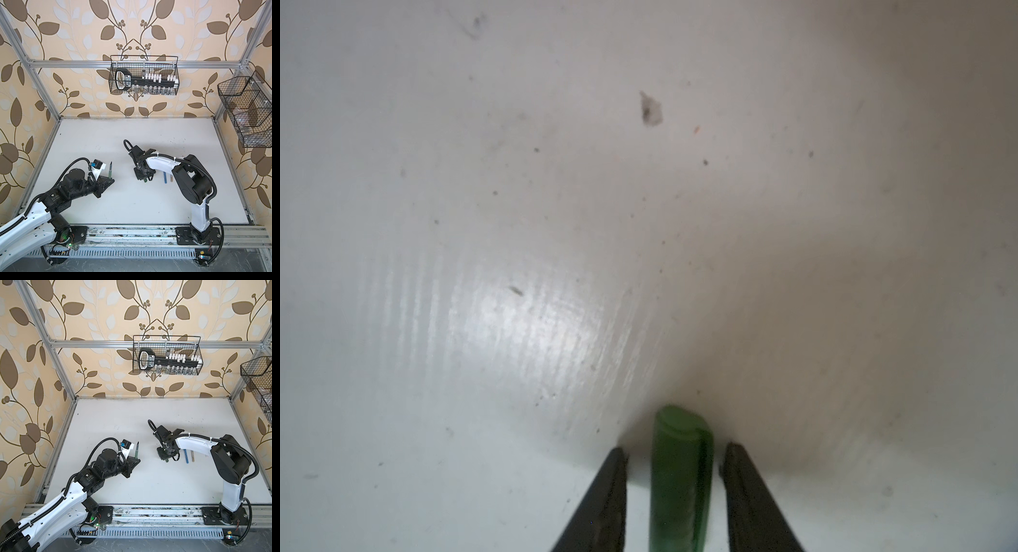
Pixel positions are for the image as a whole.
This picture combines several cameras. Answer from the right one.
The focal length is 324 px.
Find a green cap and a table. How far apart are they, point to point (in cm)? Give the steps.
Green cap: at (676, 501), depth ≈ 9.0 cm
Table: at (452, 250), depth ≈ 7.8 cm
Difference across the image ≈ 8.4 cm
Depth difference = 9.0 − 7.8 = 1.2 cm
Total distance = √(difference across the image² + depth difference²) = √(8.4² + 1.2²) = 8.5 cm
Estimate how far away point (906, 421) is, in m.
0.093
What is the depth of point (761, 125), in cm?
7.2
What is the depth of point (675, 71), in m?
0.068
